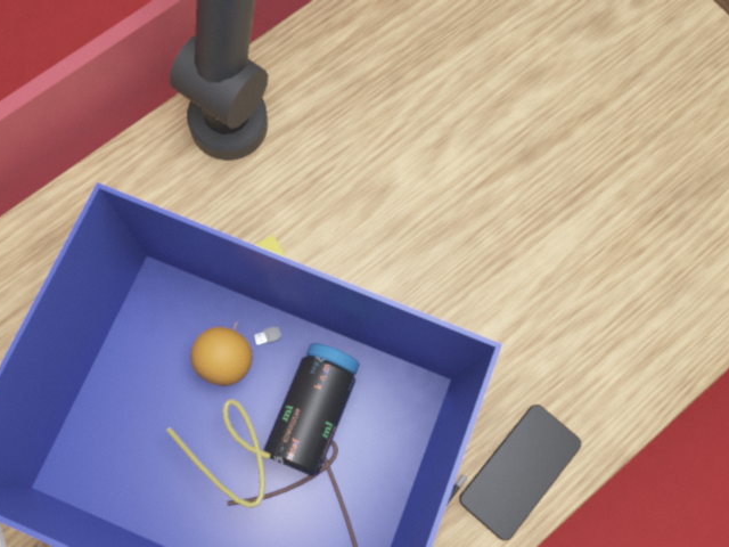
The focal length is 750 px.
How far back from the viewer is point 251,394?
2.819ft

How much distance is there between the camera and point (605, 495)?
5.088 ft

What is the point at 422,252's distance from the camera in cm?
92.4

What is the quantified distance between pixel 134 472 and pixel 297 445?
19.6cm

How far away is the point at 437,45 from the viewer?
3.295ft

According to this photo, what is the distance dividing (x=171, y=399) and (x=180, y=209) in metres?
0.23

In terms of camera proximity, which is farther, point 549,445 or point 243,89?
point 549,445

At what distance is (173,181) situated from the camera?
925 mm

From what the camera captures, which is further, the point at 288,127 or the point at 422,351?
the point at 288,127

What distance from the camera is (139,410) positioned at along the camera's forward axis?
33.26 inches

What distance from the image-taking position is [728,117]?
1005 millimetres

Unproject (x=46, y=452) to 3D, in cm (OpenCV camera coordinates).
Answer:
(-35.3, 19.9, 81.5)

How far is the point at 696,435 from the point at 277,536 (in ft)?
3.62

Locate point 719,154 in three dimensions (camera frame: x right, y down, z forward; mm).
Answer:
(453, -152, 989)

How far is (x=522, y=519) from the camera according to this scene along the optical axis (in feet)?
2.76

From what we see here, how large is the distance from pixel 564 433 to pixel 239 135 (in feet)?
1.70

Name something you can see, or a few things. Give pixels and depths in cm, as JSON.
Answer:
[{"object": "phone", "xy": [519, 472], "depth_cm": 85.4}, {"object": "jar", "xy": [312, 409], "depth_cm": 79.5}, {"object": "plug", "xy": [268, 335], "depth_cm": 87.1}]

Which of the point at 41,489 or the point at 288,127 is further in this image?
the point at 288,127
